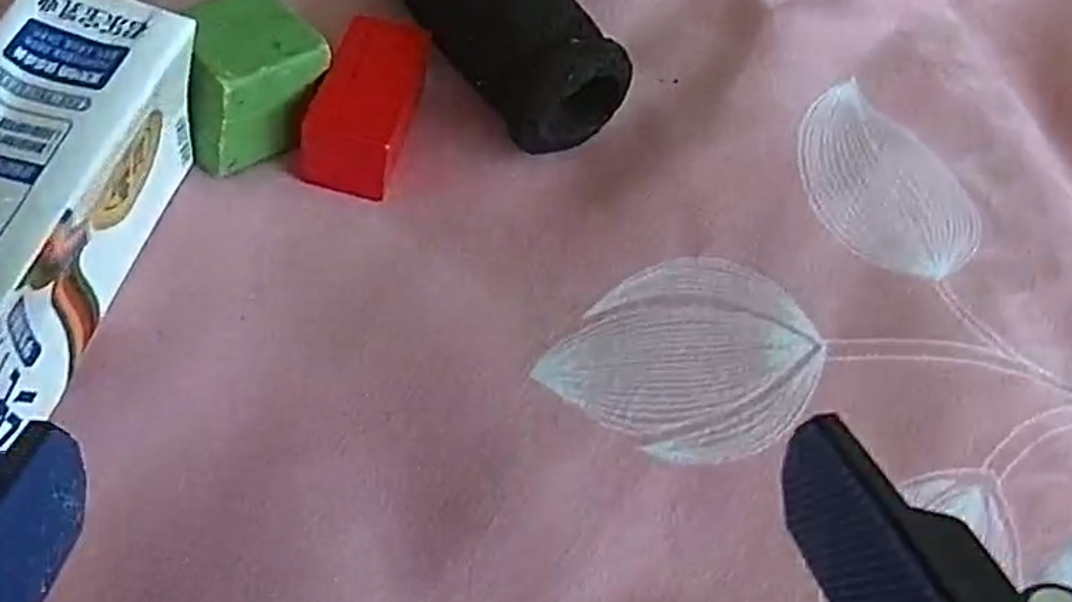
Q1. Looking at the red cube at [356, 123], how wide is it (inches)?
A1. 0.9 inches

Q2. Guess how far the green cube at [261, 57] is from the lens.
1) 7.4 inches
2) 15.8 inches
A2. 1

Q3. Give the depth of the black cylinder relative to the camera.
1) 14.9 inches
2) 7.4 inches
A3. 2

